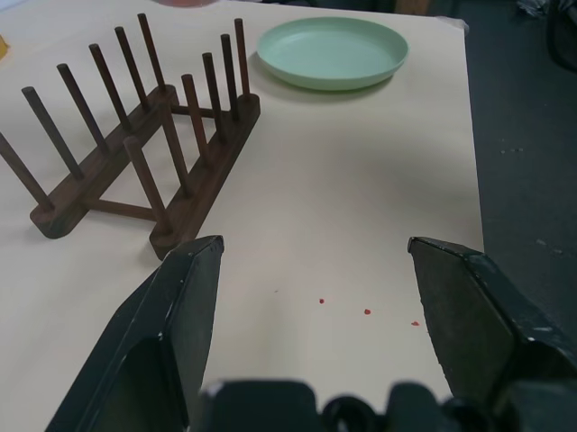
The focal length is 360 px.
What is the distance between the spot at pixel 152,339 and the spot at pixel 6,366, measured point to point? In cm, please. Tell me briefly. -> approx 20.4 centimeters
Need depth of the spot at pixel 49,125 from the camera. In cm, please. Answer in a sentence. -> The camera is 23.5 centimeters from the spot at pixel 49,125.
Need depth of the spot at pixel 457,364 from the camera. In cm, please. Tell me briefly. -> 7.6 centimeters from the camera.
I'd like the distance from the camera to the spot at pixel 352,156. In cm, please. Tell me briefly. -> 31.3 centimeters.
